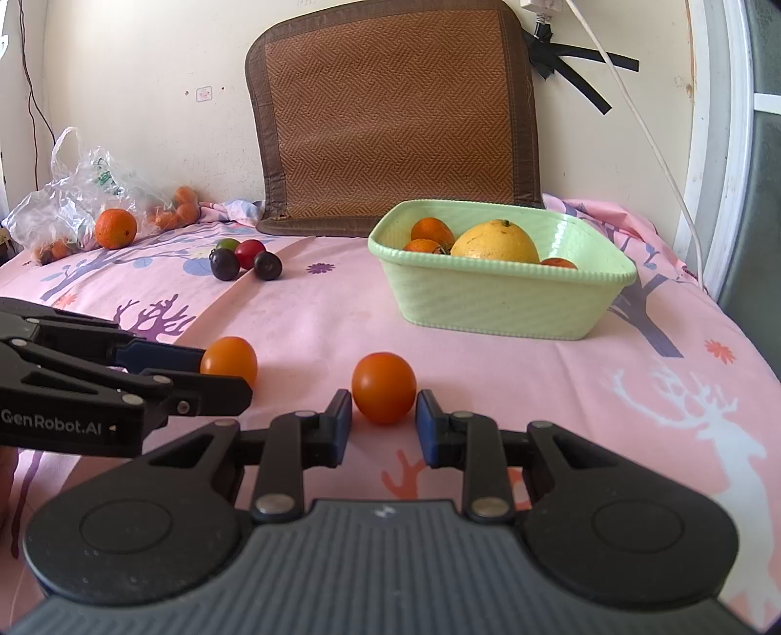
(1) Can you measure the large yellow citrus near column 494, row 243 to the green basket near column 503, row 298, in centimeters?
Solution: 3.9 cm
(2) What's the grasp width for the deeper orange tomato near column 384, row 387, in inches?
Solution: 1.1 in
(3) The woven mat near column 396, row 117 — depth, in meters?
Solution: 0.422 m
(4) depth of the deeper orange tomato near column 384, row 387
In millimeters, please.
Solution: 143 mm
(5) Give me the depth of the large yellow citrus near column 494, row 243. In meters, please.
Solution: 0.216 m
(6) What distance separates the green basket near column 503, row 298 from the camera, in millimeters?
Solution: 199 mm
